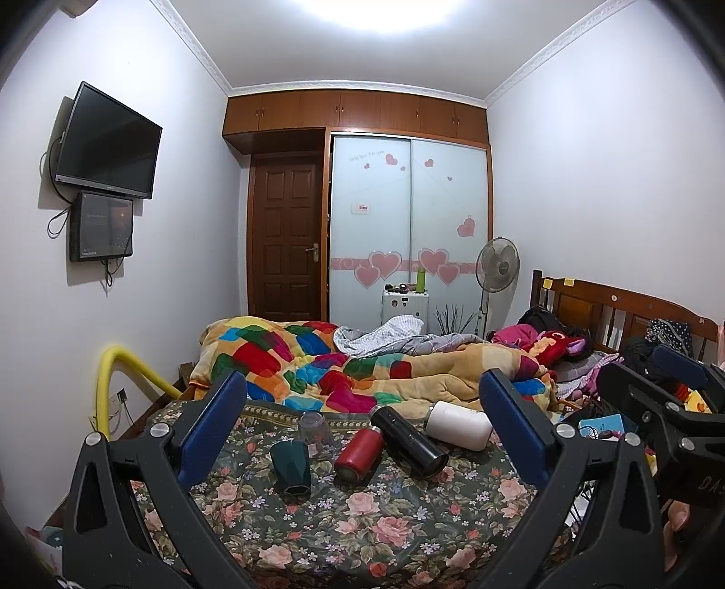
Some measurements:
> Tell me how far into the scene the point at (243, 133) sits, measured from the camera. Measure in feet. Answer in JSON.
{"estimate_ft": 6.8}
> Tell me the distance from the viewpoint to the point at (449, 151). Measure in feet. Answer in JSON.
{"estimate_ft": 7.3}
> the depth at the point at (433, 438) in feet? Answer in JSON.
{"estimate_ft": 1.7}
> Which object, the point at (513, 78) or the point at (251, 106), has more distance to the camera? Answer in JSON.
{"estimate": "point at (251, 106)"}
